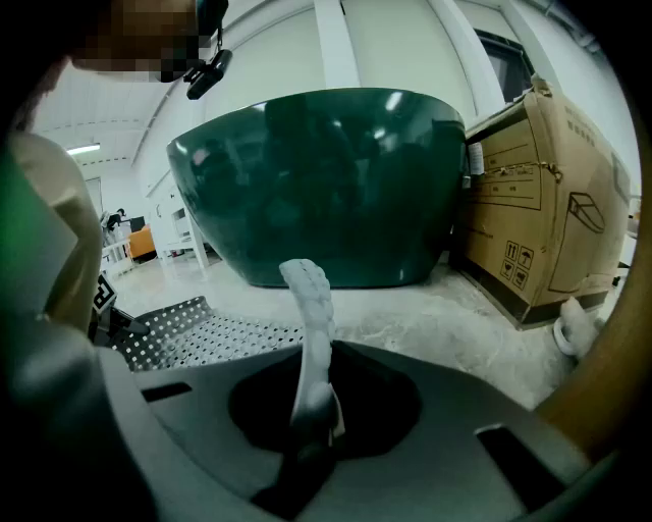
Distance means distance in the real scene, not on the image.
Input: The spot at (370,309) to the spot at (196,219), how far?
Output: 65 cm
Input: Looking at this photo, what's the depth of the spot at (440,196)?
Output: 31 cm
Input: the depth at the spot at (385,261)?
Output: 42 cm
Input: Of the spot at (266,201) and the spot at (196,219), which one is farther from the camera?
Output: the spot at (196,219)
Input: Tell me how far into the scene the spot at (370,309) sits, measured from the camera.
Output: 39 cm
